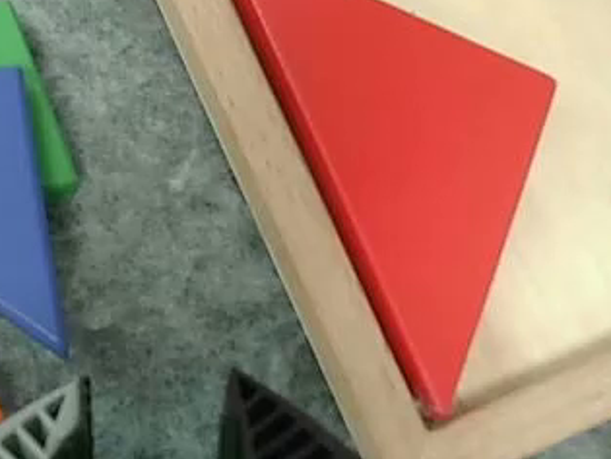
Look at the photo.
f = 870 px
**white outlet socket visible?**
no

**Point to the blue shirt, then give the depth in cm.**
No blue shirt in view, so I can't say.

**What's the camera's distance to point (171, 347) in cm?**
Estimated at 14.1 centimeters.

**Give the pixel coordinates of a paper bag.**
I'd need a view that shows the paper bag, and this one doesn't.

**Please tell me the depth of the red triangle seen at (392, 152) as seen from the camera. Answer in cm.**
Close to 15.4 centimeters.

